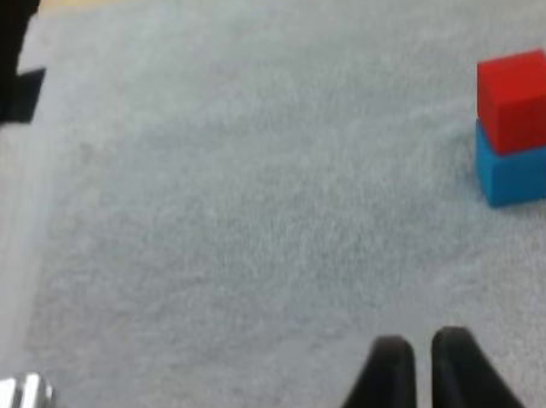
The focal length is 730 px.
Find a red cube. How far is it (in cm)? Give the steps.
Position in the image: (523, 93)
Edges: (513, 56), (532, 147)
Span in the image = √((532 - 513)² + (147 - 56)²) = 93 px
Real span ≈ 5.0 cm
Distance = focal length × real span / span in the image = 730 × 5.0 / 93 = 39.2 cm
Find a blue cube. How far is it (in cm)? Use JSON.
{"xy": [520, 177], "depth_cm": 39.9}
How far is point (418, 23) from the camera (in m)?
0.57
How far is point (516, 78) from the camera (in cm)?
38.0
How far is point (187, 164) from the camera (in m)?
0.48
